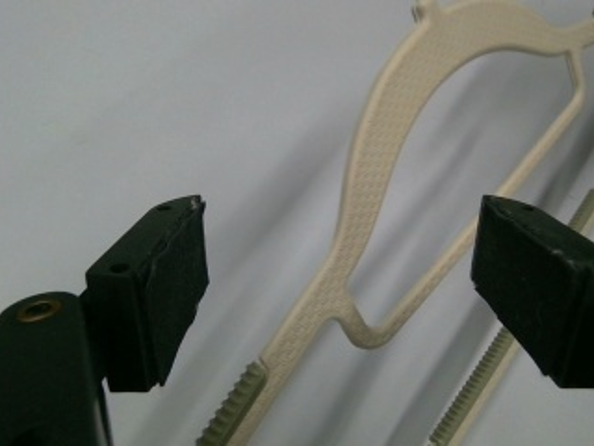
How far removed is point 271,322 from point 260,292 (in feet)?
0.046

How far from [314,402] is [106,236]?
0.372 ft

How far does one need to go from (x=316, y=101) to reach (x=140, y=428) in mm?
188

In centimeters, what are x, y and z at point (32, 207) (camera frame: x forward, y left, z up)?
(18.3, 11.7, 0.7)

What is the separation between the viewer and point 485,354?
0.177 m

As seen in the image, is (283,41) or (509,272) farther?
(283,41)

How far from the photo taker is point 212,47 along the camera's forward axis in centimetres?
25.3

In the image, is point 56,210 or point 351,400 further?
point 56,210

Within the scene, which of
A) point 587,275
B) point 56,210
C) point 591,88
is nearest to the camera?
point 587,275

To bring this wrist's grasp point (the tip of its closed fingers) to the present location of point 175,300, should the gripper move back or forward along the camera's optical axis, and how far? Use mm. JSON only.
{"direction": "back", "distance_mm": 21}

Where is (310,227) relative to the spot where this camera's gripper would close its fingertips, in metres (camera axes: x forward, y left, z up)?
(0.091, 0.003, -0.007)

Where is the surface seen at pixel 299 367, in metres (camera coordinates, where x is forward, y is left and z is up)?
(0.164, -0.001, -0.058)

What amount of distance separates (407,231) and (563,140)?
14.5 centimetres

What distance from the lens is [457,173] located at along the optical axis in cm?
23.0

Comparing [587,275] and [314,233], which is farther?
[314,233]

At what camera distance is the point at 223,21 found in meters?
0.268

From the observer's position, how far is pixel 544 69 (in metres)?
0.297

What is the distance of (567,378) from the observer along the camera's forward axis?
0.244ft

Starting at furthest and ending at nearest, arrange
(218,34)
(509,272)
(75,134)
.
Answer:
1. (218,34)
2. (75,134)
3. (509,272)

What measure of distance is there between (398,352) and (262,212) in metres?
0.090

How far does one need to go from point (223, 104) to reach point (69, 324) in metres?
0.183

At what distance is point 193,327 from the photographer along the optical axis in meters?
0.166

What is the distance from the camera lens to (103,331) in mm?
75

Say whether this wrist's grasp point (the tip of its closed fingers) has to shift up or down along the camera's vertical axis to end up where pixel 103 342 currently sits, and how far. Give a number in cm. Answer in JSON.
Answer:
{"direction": "down", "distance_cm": 2.7}

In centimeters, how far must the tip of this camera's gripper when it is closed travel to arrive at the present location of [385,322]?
8.3

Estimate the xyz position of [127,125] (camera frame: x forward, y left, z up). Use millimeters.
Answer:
(213, 88, 51)

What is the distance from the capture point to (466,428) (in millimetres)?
160
